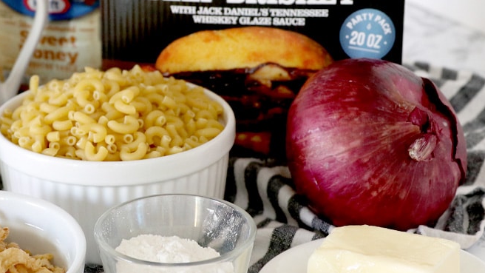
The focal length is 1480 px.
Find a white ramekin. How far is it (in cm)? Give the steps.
Pixel: (111, 177)
Edges: (3, 178), (226, 169)
Span in the image = sqrt((226 - 3)^2 + (178 - 169)^2) = 223 px
True span: about 12.1 cm
Distance = focal length * true span / span in the image = 1480 * 12.1 / 223 = 80.3 cm
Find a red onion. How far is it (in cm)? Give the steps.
Pixel: (375, 146)
Edges: (296, 99), (455, 190)
Span in the image = sqrt((455 - 296)^2 + (190 - 99)^2) = 183 px
True span: about 10.0 cm
Distance = focal length * true span / span in the image = 1480 * 10.0 / 183 = 80.9 cm
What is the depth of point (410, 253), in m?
0.726
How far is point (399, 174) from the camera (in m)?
0.798
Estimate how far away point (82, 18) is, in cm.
95.8
